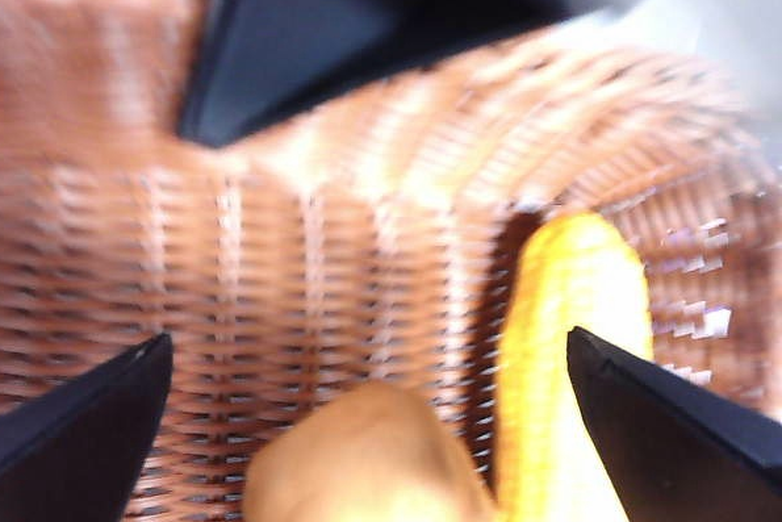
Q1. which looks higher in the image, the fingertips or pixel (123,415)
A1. The fingertips are higher in the image.

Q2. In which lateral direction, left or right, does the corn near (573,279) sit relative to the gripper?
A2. Hmm, right.

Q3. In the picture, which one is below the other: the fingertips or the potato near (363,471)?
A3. The potato near (363,471) appears below the fingertips in the picture.

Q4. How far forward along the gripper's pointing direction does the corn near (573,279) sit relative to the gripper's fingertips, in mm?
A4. Close to 68mm.

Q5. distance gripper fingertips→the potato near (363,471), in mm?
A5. Something like 25mm.

